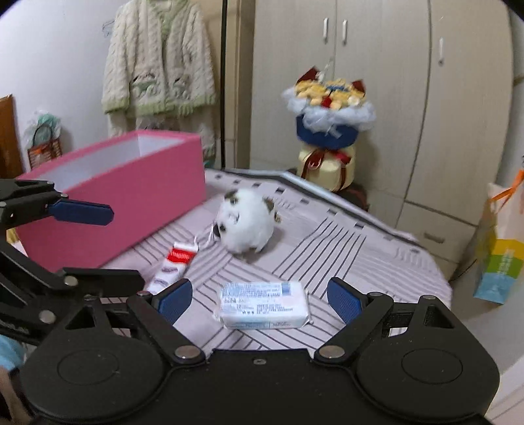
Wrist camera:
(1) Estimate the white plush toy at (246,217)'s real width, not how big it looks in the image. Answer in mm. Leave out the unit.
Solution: 67
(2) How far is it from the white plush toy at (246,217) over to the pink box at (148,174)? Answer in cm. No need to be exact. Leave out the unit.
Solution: 14
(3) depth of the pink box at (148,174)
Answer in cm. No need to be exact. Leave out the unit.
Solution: 28
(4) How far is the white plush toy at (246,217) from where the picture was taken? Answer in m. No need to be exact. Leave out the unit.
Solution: 0.26
